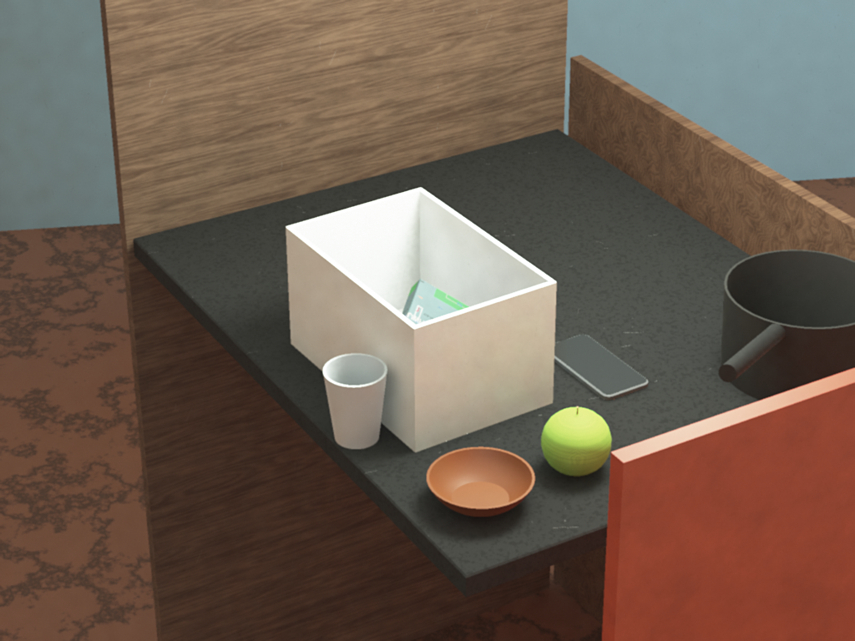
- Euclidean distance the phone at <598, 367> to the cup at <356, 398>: 0.35 m
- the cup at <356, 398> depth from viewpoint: 2.39 m
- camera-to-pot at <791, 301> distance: 2.65 m
